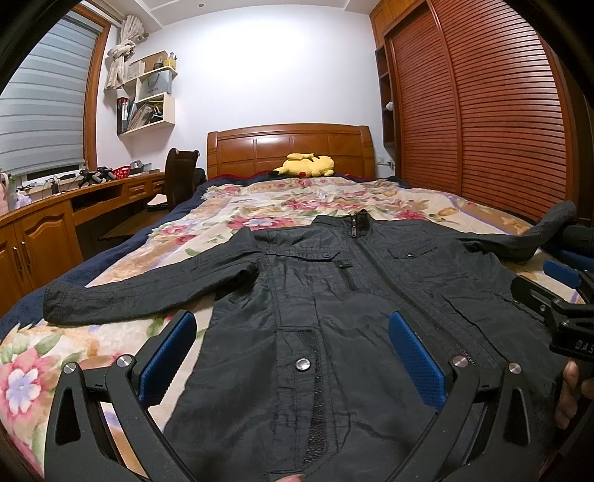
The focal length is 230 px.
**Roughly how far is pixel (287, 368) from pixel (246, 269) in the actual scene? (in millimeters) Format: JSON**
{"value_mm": 174}

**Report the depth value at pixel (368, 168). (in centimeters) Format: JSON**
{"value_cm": 176.3}

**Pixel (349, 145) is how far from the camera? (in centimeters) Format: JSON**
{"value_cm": 170.9}

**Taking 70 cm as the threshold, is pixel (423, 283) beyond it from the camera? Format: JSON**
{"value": false}

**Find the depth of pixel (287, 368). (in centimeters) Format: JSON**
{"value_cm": 18.6}

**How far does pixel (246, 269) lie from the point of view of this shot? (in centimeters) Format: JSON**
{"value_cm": 33.0}

